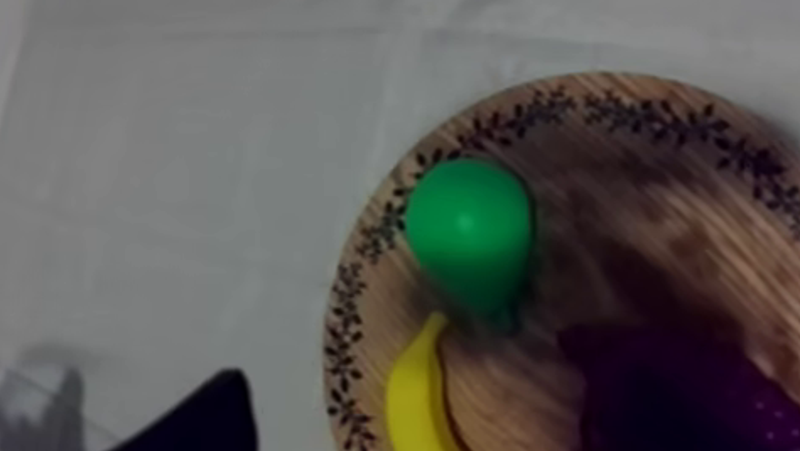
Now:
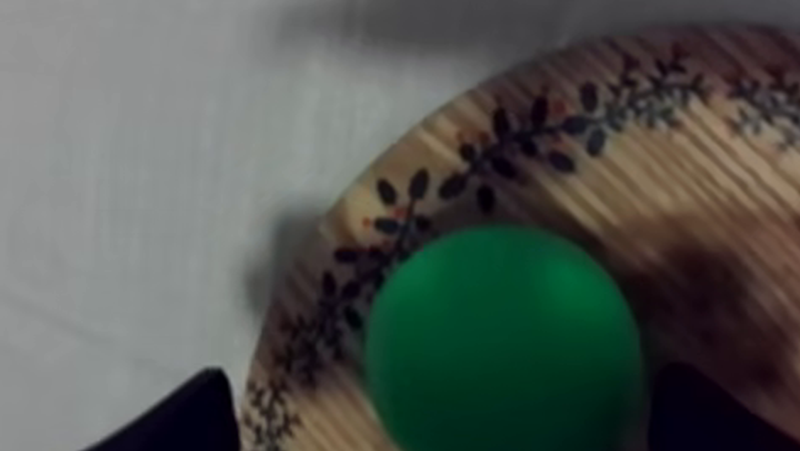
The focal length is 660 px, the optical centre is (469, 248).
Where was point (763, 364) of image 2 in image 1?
[610, 240]
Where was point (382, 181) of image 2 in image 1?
[419, 154]
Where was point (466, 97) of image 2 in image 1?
[462, 113]
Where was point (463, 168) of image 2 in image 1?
[458, 146]
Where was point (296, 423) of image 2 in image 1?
[364, 286]
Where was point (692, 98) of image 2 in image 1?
[567, 108]
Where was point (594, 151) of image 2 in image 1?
[520, 136]
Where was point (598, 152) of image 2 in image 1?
[522, 136]
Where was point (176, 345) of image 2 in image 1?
[294, 253]
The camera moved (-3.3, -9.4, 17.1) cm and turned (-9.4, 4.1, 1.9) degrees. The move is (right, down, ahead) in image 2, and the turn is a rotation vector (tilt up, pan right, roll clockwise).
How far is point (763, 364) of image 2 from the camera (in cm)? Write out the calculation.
Match in image 1: (610, 240)
Lens distortion: too large to triangulate
Depth by eye ≈ 16.7 cm
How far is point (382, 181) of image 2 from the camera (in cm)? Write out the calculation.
Match in image 1: (419, 154)
Lens distortion: small
Without the rotation = (419, 154) rotated by (9.4, -4.1, -1.9) degrees = (363, 41)
Shift in y = 41 - 181 = -140 px
Pixels from centre = 41 - 248 = -207 px
Depth = (focal length * move down - pixels from centre * move ahead) / shift = (660 * (-9.4) - (-207) * 17.1) / (-140) = (-6204 - (-3539.7)) / (-140) = -2664.3 / (-140) = 19.0 cm
